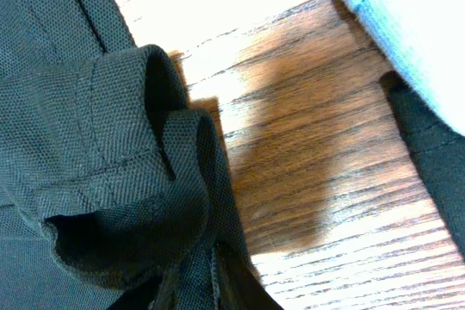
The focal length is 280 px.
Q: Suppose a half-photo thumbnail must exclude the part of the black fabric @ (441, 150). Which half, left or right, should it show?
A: Left.
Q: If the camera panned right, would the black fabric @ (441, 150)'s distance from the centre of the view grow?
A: No.
